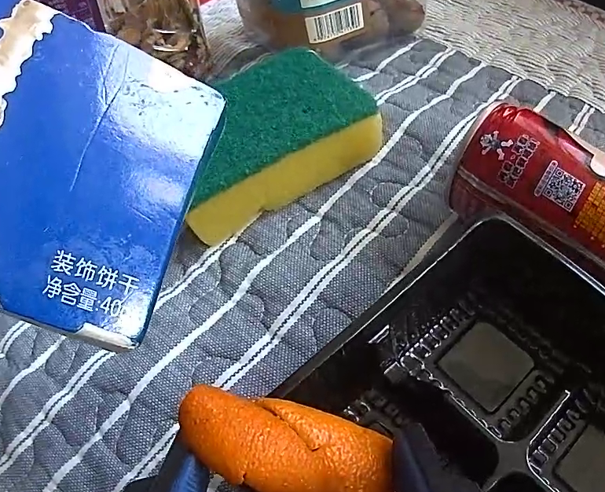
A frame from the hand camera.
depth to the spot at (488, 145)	0.146m.
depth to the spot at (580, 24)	0.262m.
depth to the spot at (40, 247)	0.075m.
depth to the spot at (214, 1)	0.348m.
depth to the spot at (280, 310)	0.167m.
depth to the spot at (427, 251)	0.175m.
